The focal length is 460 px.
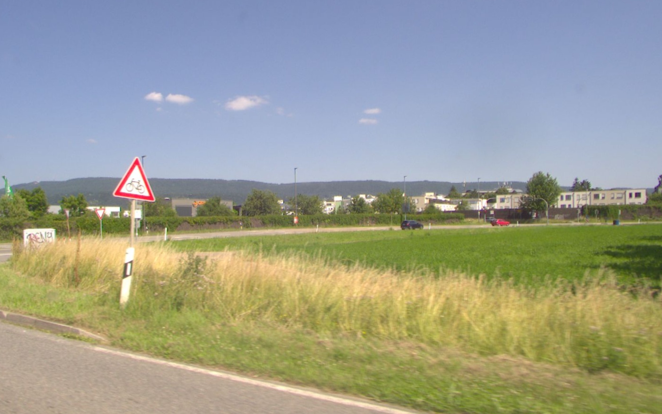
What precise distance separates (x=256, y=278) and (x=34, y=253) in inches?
322

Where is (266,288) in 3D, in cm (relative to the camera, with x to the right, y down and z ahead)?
(-119, 143, 835)

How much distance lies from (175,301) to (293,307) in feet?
6.72

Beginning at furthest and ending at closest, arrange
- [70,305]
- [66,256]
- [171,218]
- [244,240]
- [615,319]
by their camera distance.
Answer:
[171,218]
[244,240]
[66,256]
[70,305]
[615,319]

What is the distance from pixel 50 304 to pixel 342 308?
527cm

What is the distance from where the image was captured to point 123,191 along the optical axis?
780 centimetres

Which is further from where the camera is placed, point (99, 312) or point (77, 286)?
point (77, 286)

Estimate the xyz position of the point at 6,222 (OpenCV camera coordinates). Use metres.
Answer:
(-35.55, 1.57, 47.63)

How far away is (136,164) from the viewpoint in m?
8.06

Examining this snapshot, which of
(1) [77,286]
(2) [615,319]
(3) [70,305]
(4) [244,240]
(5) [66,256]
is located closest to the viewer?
(2) [615,319]

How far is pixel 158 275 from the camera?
329 inches

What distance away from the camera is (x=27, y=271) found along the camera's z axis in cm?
1294

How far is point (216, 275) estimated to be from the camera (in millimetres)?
9457

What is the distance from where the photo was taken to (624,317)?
628 cm

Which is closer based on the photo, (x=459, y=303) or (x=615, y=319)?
(x=615, y=319)

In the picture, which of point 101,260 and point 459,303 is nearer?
point 459,303

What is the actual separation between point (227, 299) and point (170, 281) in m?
1.54

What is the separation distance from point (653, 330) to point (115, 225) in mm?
59953

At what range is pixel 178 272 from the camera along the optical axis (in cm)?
994

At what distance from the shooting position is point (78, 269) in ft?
34.6

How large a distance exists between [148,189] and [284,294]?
10.4 ft

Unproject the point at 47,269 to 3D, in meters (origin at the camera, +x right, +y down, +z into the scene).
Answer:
(-7.41, 1.57, 11.43)

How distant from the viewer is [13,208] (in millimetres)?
52282
